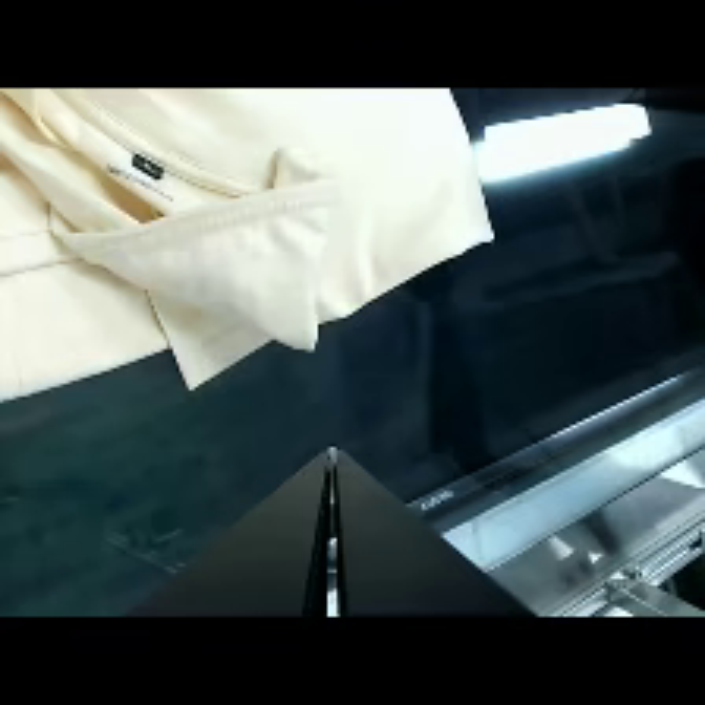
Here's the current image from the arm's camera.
Which has the lower depth value, the spot at pixel 671,228 or the spot at pixel 48,269?
A) the spot at pixel 48,269
B) the spot at pixel 671,228
A)
I need to know: is the spot at pixel 527,555 over 0.3 metres from the camera?
A) Yes
B) No
A)
Checking: how far is the spot at pixel 467,372 from my camera right now?
A) 0.274 metres
B) 0.388 metres
C) 0.549 metres
C)
In this photo, does the spot at pixel 80,391 lie less than 0.3 metres from the point the shot was taken from?
A) No
B) Yes
A)
Tell me the distance from the camera to the spot at pixel 376,228.
A) 0.482 metres
B) 0.340 metres
A)
Range to the spot at pixel 605,136?
A) 0.631 metres
B) 0.305 metres
C) 0.212 metres
D) 0.438 metres
A)
